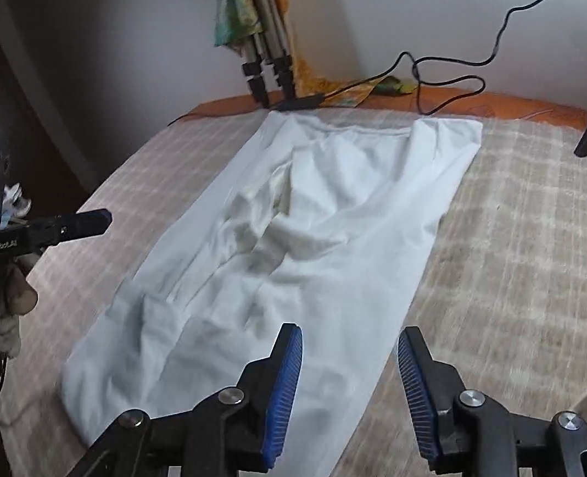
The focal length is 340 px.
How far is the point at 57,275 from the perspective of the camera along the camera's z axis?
366 mm

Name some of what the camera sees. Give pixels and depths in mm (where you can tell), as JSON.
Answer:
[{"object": "black cable", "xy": [452, 60]}, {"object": "white garment", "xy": [288, 248], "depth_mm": 225}, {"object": "silver tripod", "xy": [268, 26], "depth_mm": 375}, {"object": "checked blanket", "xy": [535, 248], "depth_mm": 171}]

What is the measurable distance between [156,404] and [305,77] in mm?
435

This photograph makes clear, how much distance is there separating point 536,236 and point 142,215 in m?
0.385

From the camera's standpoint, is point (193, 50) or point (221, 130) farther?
point (193, 50)

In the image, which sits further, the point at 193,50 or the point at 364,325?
the point at 193,50

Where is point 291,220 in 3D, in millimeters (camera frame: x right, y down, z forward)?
(-1, -12, 230)

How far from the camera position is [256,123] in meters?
0.434

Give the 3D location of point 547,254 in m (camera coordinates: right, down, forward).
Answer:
(0.154, 0.009, 0.164)

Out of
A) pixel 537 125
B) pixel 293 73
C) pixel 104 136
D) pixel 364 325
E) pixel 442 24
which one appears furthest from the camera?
pixel 104 136

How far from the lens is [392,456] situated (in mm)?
126

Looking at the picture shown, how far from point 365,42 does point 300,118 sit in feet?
0.462

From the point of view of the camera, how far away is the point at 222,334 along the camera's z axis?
0.667ft

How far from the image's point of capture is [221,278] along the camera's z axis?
0.238 m

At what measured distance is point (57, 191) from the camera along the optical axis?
52.72 inches

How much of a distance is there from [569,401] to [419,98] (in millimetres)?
345

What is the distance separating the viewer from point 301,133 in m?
0.343

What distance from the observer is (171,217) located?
0.339 metres
